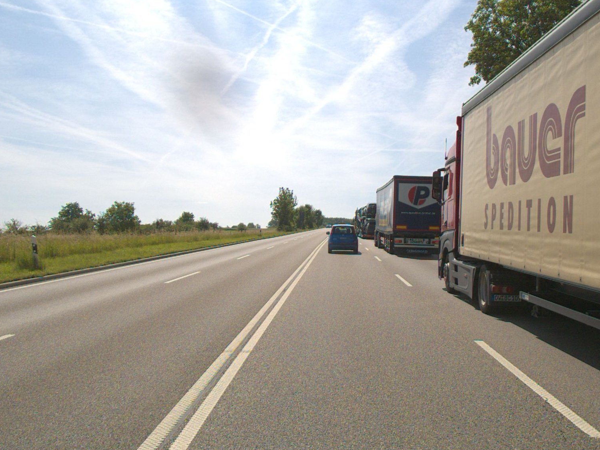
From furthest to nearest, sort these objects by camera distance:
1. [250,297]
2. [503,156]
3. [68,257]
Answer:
[68,257]
[250,297]
[503,156]

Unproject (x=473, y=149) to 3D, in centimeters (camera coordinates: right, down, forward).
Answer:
(343, -142, 1262)

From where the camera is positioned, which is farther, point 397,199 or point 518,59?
point 397,199

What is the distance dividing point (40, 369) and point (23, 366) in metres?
0.20

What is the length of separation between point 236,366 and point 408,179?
26.2 m

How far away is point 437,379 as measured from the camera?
6505mm

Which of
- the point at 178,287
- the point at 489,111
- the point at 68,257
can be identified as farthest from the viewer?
the point at 68,257

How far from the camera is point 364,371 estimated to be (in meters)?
6.86

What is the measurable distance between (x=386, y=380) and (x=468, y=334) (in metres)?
3.20

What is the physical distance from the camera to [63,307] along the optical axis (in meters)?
12.2

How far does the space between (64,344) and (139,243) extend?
2476cm

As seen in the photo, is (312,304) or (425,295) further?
(425,295)

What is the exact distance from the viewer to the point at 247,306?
12156 mm

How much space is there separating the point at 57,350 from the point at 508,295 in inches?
275

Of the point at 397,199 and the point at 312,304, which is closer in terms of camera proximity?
the point at 312,304

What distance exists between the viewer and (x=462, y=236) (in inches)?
540

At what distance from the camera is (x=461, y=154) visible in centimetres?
1385

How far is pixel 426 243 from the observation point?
3265 cm

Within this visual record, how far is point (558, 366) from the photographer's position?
23.4ft

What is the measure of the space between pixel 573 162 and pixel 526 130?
189 cm

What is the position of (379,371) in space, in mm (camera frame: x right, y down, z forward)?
(856, 1495, 6870)

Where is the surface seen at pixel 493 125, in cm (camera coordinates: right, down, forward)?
(338, -166, 1108)

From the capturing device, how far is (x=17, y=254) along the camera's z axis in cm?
2084
